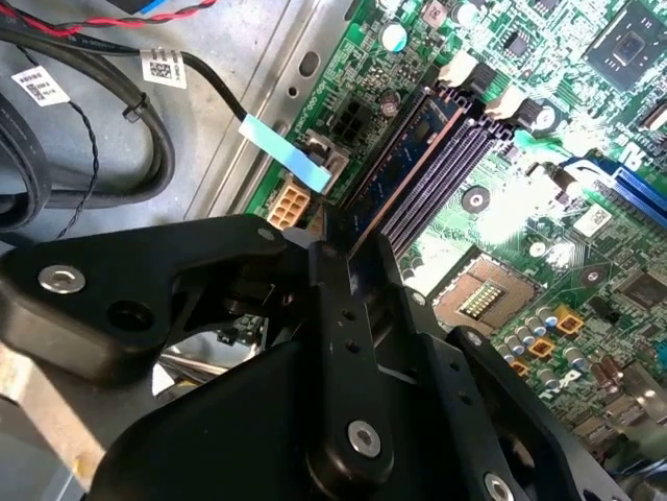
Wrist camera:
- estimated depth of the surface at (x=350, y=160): 16.2cm
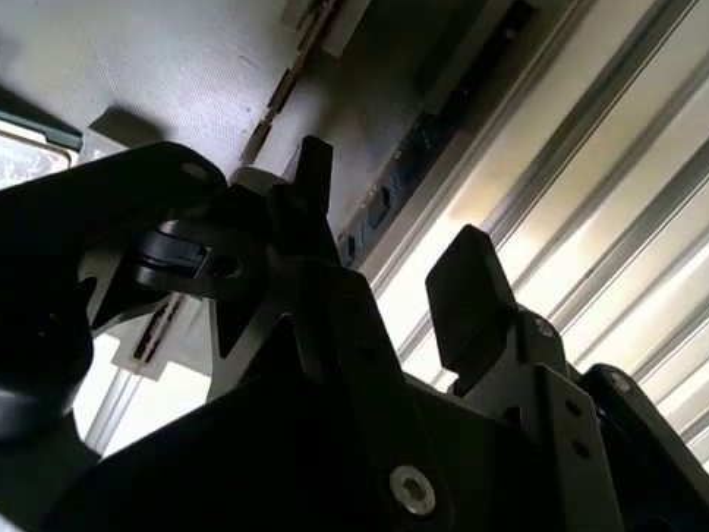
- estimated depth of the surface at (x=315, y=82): 14.7cm
